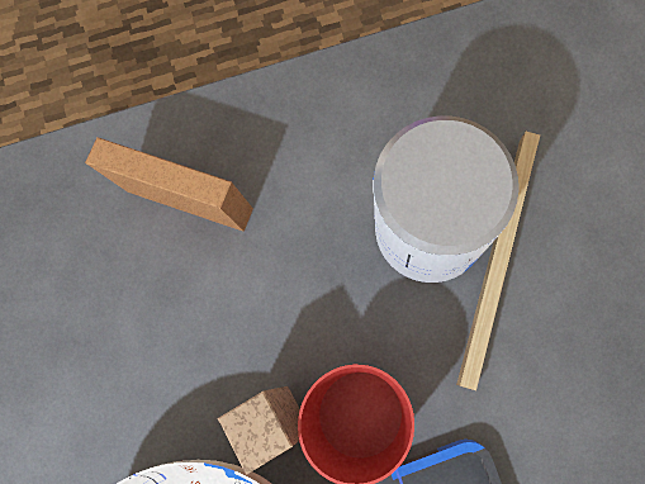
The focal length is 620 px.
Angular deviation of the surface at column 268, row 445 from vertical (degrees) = 90
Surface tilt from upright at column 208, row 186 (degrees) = 90
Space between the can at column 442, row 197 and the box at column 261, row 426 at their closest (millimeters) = 101
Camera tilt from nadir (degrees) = 13
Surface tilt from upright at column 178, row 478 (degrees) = 24
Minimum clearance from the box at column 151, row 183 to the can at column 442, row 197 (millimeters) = 84
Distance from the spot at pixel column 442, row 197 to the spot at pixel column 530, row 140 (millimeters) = 131
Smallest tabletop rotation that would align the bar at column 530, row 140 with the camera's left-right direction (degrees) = 72
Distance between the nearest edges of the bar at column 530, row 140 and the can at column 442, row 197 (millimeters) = 6
